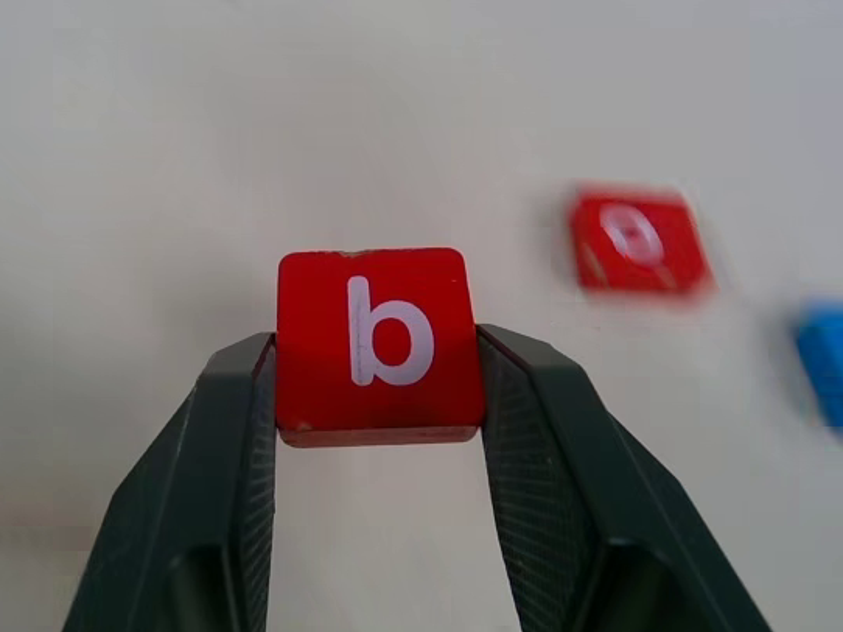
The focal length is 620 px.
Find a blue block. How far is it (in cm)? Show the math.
Position in the image: (823, 333)
Opposite edges: (822, 307), (822, 408)
Apparent size = 408 − 307 = 101 px
Physical size ≈ 2.6 cm
Depth = focal length × physical size ÷ apparent size = 620 × 2.6 ÷ 101 = 16.0 cm
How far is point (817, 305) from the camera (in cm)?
15.7
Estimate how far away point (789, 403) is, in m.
0.145
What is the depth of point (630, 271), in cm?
15.9
